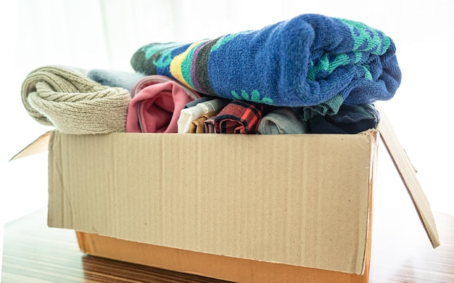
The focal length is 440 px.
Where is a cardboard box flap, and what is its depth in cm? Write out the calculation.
Position in the image: (407, 176)
Edges: (380, 111), (438, 244)
Size in the image = sqrt((438 - 380)^2 + (244 - 111)^2) = 145 px
Physical size: about 17.9 cm
Depth = focal length * physical size / size in the image = 440 * 17.9 / 145 = 54.3 cm
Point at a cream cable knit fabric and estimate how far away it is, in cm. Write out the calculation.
Position in the image: (74, 101)
Edges: (22, 86), (125, 115)
Size in the image = sqrt((125 - 22)^2 + (115 - 86)^2) = 107 px
Physical size: about 14.4 cm
Depth = focal length * physical size / size in the image = 440 * 14.4 / 107 = 59.2 cm
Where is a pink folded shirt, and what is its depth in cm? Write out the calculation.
Position in the image: (157, 104)
Edges: (126, 126), (184, 85)
Size in the image = sqrt((184 - 126)^2 + (126 - 85)^2) = 71 px
Physical size: about 9.8 cm
Depth = focal length * physical size / size in the image = 440 * 9.8 / 71 = 60.7 cm
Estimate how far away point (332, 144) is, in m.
0.469
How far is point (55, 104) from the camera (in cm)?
57.9
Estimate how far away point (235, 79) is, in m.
0.519
